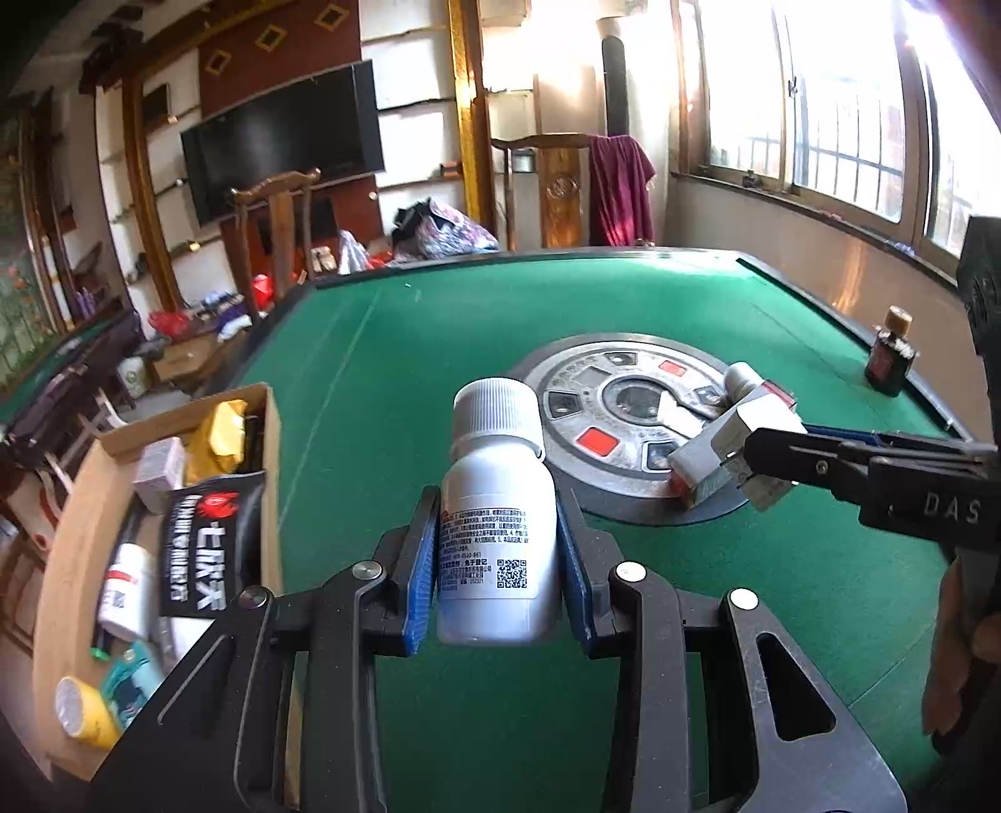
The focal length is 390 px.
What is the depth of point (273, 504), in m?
0.212
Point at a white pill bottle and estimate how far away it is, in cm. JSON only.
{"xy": [498, 571], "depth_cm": 8.3}
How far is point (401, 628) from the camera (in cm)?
6.5
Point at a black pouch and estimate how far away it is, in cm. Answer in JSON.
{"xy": [210, 535], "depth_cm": 14.0}
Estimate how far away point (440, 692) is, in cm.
13.6
